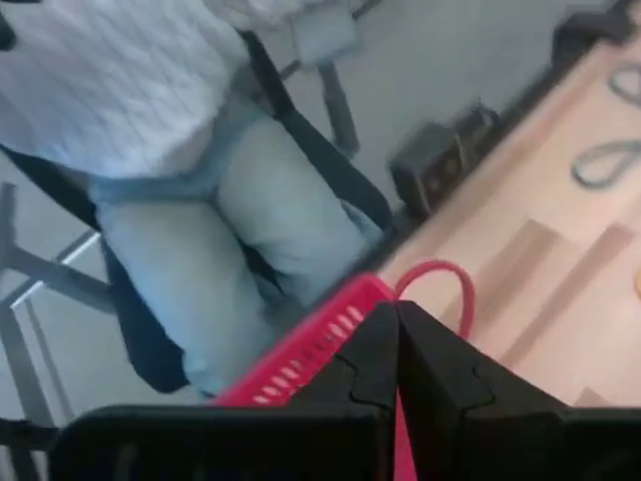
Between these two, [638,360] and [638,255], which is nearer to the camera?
[638,360]

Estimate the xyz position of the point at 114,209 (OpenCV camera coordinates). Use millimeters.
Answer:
(-346, -53, 757)

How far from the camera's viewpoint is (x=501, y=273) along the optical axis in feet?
0.90

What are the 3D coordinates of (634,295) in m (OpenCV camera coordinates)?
(0.183, 0.032, 0.237)

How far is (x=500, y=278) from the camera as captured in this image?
27.1 cm

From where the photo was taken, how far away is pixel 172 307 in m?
0.65

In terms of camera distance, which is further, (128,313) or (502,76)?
(128,313)

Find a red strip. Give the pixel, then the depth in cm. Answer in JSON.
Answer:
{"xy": [468, 297], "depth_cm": 27.2}

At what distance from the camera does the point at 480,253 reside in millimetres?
285

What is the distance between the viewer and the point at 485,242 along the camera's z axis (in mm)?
288

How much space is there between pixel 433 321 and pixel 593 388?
0.19 meters

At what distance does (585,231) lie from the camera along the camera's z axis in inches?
10.52

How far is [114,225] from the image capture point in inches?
29.50

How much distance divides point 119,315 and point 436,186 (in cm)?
64.9

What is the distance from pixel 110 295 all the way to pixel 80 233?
1247 mm

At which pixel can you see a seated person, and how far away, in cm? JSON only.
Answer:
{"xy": [233, 199], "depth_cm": 72.0}

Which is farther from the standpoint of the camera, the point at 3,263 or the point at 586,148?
the point at 3,263

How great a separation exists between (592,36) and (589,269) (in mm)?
225

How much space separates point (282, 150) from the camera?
725mm
